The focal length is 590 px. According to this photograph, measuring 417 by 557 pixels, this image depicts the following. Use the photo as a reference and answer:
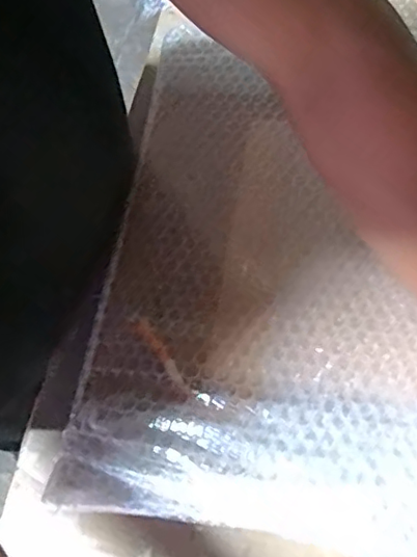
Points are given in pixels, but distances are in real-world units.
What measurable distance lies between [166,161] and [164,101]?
0.205 feet

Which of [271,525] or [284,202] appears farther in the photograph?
[284,202]

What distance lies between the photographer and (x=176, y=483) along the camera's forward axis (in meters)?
0.404

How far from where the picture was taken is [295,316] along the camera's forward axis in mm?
430

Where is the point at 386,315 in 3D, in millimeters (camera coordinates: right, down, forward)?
(129, 25, 419)

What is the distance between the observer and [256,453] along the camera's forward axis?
15.70 inches

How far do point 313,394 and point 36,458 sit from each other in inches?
8.71

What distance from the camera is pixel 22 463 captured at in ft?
1.550

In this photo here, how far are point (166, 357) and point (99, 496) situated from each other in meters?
0.100

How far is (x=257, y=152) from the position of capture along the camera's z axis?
48.5 cm

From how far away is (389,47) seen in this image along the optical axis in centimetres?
22.5

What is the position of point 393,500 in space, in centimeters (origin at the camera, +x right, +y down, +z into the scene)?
(11.8, 13.7, 37.8)

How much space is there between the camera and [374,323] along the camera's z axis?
41.8cm

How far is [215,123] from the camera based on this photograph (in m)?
0.509

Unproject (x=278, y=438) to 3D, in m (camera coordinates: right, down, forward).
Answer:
(0.048, 0.104, 0.400)

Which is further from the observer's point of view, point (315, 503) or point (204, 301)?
point (204, 301)

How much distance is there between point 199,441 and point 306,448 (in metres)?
0.071

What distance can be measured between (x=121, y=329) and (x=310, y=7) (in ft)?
0.986

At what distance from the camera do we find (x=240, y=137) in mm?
493

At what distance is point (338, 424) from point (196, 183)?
0.224 m

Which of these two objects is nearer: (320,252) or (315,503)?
(315,503)
